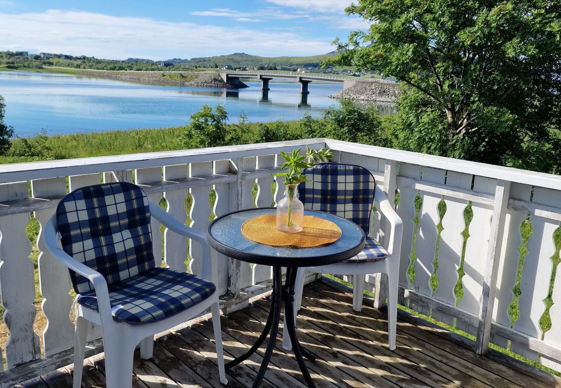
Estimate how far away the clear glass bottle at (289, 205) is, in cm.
192.9
